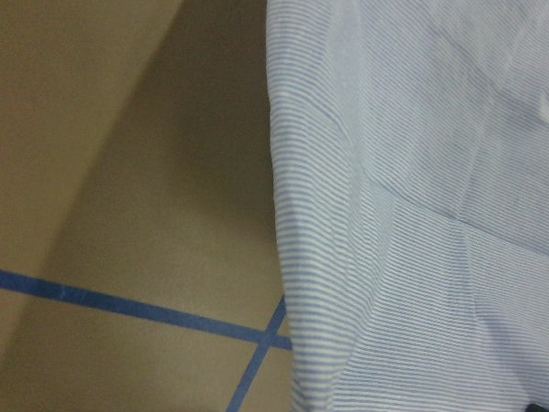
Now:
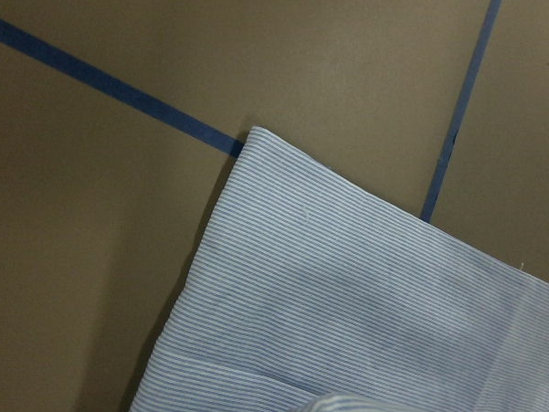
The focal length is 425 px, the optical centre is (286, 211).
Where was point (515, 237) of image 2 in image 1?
out of view
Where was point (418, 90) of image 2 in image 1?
out of view
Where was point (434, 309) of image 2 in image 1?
out of view
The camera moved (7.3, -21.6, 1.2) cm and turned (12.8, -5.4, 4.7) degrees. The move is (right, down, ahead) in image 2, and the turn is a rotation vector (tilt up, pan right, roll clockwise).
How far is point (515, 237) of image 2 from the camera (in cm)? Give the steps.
In image 1: out of view, so can't triangulate
Estimated depth ≈ 34.6 cm
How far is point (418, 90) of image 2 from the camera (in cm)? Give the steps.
In image 1: out of view, so can't triangulate
Estimated depth ≈ 30.3 cm
